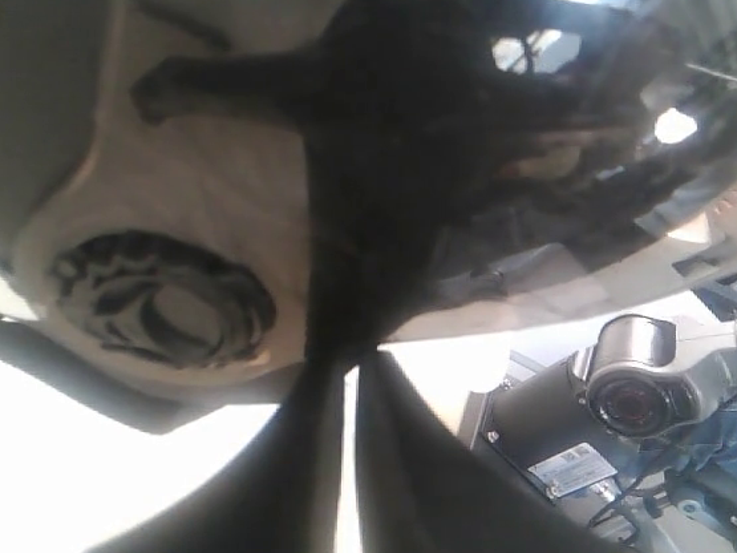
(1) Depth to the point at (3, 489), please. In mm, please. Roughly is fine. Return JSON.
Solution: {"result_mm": 325}
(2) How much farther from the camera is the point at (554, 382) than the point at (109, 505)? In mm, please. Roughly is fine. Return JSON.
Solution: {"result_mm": 185}
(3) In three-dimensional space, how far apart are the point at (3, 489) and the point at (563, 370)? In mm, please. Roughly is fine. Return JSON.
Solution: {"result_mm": 400}
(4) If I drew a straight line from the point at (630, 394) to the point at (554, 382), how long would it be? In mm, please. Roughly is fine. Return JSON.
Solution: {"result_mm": 68}
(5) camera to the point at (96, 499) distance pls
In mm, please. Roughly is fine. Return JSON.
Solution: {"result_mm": 350}
